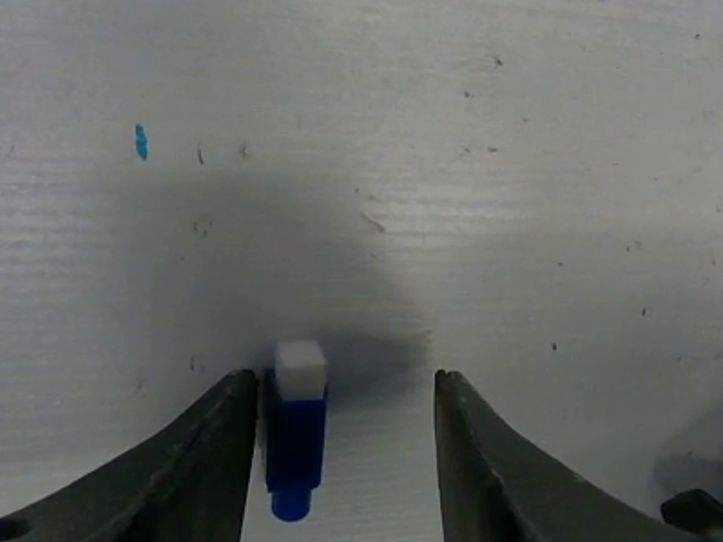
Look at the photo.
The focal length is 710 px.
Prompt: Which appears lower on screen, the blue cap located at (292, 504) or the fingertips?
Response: the blue cap located at (292, 504)

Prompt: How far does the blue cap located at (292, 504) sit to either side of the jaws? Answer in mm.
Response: left: 15 mm

